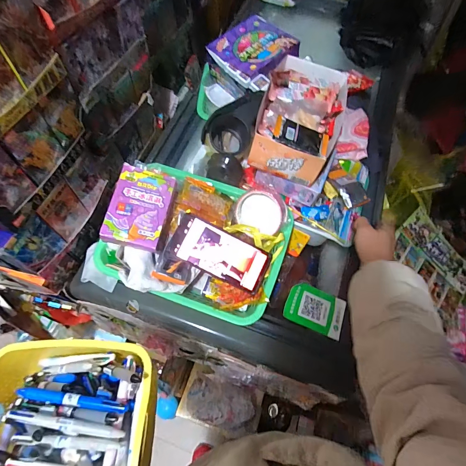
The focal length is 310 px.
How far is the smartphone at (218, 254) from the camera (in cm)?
51.3
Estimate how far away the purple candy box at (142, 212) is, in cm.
50.0
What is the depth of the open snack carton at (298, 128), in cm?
57.3
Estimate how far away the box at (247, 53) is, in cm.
69.3
